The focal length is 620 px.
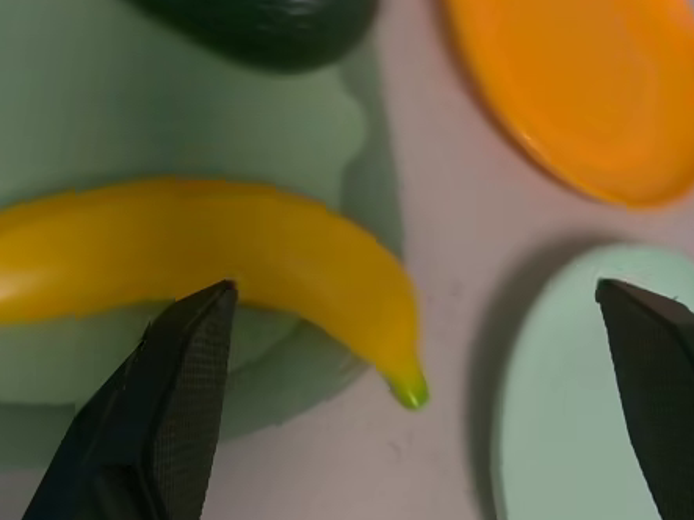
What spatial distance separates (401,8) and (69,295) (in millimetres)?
204

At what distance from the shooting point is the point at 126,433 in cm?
8.2

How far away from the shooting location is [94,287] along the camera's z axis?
186 mm

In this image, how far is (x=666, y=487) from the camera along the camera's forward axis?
9.4 cm

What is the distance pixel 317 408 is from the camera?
0.218 metres

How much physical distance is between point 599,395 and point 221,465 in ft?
0.546

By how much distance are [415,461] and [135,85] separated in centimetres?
17.2

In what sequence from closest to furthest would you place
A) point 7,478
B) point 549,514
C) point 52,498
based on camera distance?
point 52,498 → point 7,478 → point 549,514

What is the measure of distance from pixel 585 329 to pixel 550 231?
0.050 metres

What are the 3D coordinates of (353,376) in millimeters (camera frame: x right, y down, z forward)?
(2, 43, 227)

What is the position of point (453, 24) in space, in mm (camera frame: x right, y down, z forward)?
(53, -118, 307)

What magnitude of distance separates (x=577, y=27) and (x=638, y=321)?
285 mm

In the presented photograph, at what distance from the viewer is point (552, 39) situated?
329 mm

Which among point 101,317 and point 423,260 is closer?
point 101,317

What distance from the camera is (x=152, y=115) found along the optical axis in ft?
0.741

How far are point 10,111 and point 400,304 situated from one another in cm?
14.6

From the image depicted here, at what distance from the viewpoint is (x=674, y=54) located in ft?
1.198

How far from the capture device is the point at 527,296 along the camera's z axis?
10.78 inches

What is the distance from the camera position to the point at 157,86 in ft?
0.755

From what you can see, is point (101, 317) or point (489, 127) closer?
point (101, 317)

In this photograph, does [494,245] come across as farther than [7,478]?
Yes

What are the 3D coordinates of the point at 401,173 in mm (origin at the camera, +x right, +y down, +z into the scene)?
(24, -37, 266)

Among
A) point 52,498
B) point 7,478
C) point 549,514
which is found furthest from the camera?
point 549,514
